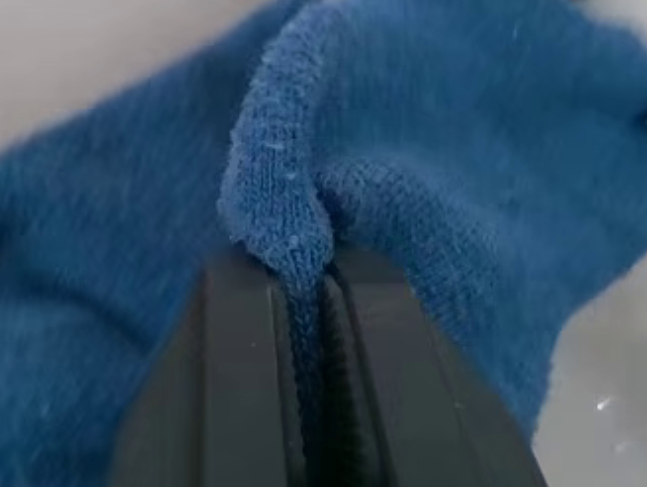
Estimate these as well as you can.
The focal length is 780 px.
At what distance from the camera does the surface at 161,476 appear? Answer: 61 mm or so.
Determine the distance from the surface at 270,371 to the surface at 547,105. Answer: About 109 mm, straight-line.
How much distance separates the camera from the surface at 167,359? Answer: Roughly 71 mm from the viewpoint.
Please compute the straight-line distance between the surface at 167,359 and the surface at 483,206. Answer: ~72 mm
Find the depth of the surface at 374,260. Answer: The camera is 87 mm from the surface at 374,260.
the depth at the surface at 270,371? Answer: The surface at 270,371 sits about 69 mm away.
